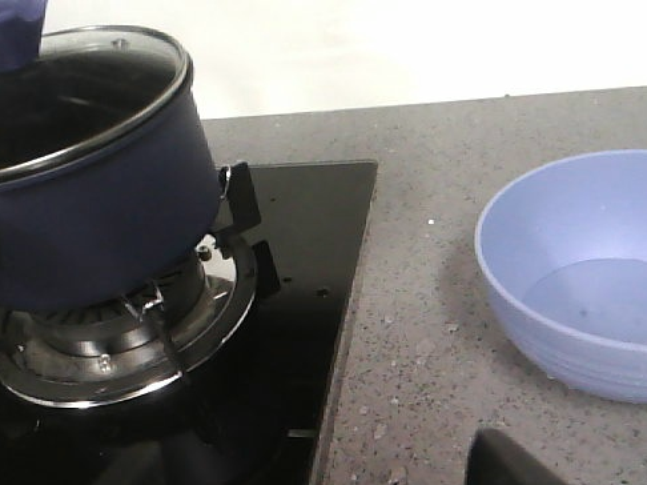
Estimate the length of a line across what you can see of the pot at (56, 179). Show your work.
Actual size: about 13.0 cm
Edges: (15, 71), (71, 307)
Apparent size = sqrt((71 - 15)^2 + (307 - 71)^2) = 243 px
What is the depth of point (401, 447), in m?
0.326
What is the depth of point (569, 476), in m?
0.299
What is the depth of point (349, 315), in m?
0.403
